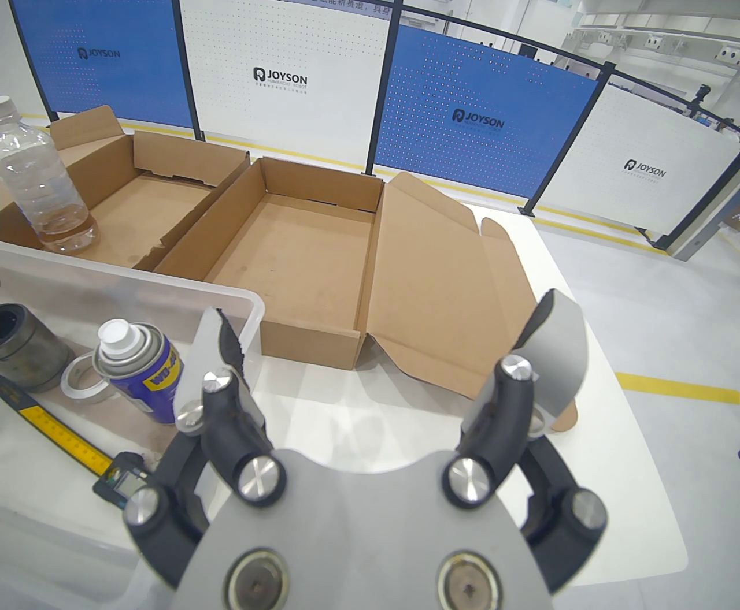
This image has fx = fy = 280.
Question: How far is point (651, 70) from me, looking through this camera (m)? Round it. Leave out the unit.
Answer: 2.10

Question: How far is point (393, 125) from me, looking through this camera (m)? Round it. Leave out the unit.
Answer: 2.11

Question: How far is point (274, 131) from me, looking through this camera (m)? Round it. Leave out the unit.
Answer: 2.24

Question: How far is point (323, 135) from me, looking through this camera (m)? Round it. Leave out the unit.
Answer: 2.22

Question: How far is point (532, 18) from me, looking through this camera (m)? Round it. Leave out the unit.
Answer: 2.11

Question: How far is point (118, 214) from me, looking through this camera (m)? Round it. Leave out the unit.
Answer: 0.40

